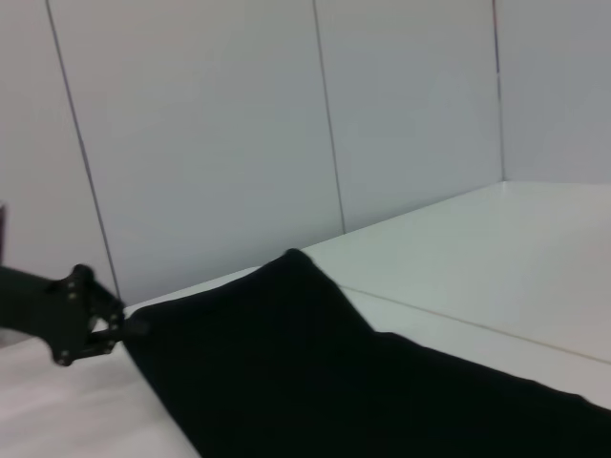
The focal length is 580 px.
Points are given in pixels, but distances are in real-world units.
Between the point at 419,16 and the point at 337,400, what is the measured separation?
0.784 m

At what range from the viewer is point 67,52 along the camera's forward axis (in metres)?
0.751

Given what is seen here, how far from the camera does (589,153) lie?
40.71 inches

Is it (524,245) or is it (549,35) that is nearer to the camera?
(524,245)

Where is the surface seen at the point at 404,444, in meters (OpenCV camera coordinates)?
(0.063, 0.145, 0.395)

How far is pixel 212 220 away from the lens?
892 mm

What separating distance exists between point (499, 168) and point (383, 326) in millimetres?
717

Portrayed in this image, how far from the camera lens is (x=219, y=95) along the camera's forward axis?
86.4cm

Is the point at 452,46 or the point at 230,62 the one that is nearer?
the point at 230,62

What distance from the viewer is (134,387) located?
0.548 meters

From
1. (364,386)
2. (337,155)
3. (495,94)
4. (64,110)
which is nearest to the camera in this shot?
(364,386)

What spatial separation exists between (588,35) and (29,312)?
940mm

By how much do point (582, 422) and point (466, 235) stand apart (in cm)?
50.6

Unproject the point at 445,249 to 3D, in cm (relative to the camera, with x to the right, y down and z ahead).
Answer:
(19.0, 2.7, 82.1)

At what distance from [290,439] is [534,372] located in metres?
0.200

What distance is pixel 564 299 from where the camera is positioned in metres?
0.593

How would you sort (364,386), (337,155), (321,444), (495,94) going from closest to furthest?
(321,444) → (364,386) → (337,155) → (495,94)

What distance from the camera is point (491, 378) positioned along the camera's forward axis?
1.499ft

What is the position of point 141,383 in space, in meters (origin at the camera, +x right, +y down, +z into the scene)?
(-0.162, 0.146, 0.556)

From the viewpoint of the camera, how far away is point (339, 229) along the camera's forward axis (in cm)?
101.5

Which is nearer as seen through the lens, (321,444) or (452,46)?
(321,444)

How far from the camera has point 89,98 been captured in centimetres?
77.4

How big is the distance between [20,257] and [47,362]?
0.605ft
